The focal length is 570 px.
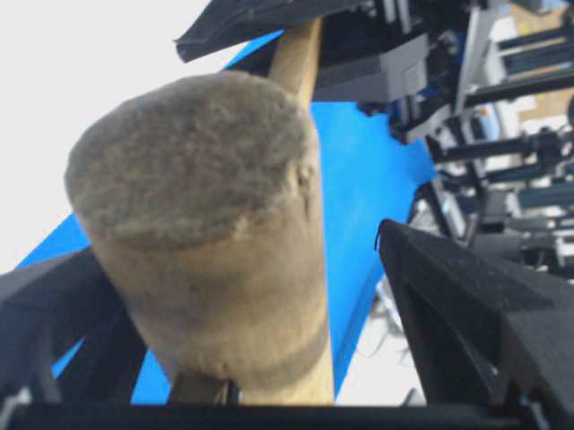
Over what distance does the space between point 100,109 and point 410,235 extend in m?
0.250

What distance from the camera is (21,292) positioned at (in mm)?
101

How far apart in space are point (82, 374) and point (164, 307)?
49mm

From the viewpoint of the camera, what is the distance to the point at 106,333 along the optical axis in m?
0.135

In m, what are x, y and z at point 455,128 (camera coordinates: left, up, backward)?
(-0.266, 0.125, -0.850)

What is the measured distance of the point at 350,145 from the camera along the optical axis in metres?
0.601

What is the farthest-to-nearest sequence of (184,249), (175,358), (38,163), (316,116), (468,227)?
(468,227), (316,116), (38,163), (175,358), (184,249)

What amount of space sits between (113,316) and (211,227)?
67mm

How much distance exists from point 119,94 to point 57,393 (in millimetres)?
284

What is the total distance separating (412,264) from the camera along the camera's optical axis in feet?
0.443

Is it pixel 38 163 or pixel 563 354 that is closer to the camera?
pixel 563 354

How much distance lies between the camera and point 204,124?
3.58 inches

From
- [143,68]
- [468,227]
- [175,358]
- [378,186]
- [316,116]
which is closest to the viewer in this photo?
[175,358]

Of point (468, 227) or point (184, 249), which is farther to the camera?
point (468, 227)

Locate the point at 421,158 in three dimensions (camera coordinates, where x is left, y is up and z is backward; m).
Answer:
(-0.180, 0.068, -0.713)

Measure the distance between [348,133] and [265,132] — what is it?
524 mm

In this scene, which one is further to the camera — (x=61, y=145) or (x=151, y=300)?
(x=61, y=145)

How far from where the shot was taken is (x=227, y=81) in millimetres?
97

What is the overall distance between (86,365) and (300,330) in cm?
5.3

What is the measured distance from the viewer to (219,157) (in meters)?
0.086

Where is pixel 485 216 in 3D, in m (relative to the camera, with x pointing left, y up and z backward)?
(-0.337, -0.006, -0.919)

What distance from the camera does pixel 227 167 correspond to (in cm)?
8.4

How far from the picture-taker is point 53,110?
314 millimetres
